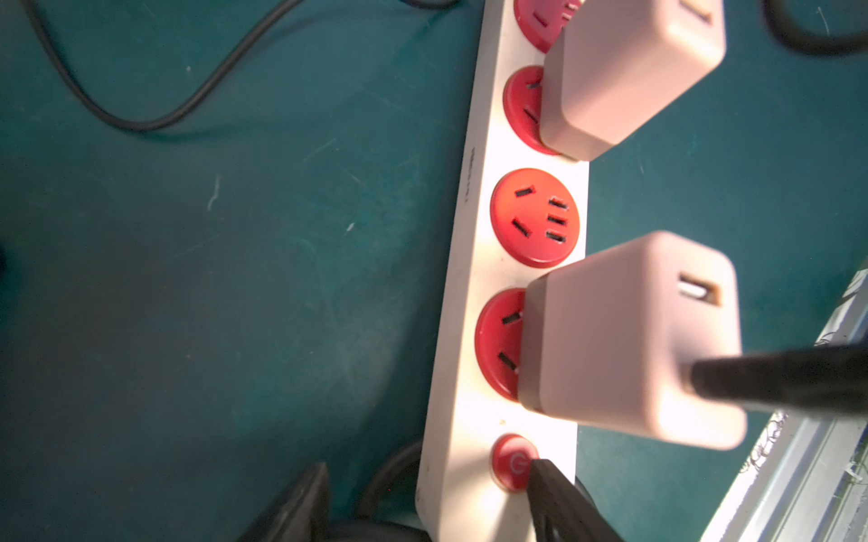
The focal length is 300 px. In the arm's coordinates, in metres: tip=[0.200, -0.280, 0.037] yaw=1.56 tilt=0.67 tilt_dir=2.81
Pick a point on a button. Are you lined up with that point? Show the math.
Button: pixel (511, 462)
Where the gripper would land if it went straight down: (429, 460)
Error right in the picture ≈ 0.023 m
Error up in the picture ≈ 0.000 m
Picture right, in the arm's axes = (cos(yaw), sin(yaw)) = (cos(1.56), sin(1.56)) = (0.011, 1.000)
Picture up, in the arm's axes = (-sin(yaw), cos(yaw)) = (-1.000, 0.011)
Move = error right × picture right + error up × picture up = 0.023 × (0.011, 1.000) + 0.000 × (-1.000, 0.011) = (0.000, 0.023) m
Goal = tip + move = (0.200, -0.280) + (0.000, 0.023) = (0.200, -0.257) m
Distance to move = √(0.000² + 0.023²) = 0.023 m
Lined up (within 0.02 m)? 0.023 ≥ 0.02, so no
